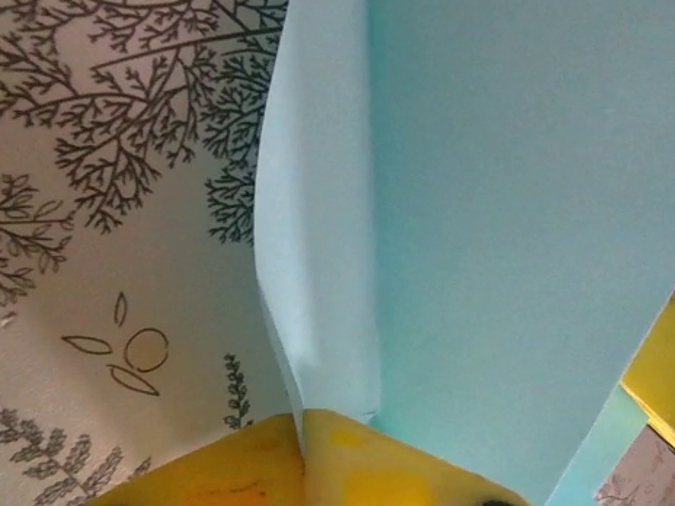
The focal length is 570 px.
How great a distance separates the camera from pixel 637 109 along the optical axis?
85mm

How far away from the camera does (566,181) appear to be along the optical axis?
0.293ft

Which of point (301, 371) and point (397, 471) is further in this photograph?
point (301, 371)

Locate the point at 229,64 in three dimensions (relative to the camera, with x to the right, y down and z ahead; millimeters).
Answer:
(-17, -30, 88)

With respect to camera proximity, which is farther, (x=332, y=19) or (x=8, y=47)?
(x=332, y=19)

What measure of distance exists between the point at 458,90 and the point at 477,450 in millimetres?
64

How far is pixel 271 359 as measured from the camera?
106mm

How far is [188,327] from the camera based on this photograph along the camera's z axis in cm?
9.2

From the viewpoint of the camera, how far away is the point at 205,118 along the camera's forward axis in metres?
0.09

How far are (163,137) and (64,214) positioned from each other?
0.02m

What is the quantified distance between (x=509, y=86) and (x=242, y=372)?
66 mm

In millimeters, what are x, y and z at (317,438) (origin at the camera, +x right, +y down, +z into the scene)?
(-3, 26, 81)

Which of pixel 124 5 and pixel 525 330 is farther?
pixel 525 330

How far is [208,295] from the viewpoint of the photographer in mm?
94

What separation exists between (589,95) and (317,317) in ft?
0.19

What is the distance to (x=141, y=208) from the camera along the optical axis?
83 millimetres

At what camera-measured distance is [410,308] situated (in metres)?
0.11

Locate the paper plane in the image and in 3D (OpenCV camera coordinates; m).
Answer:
(508, 218), at (0.027, -0.006, 0.093)
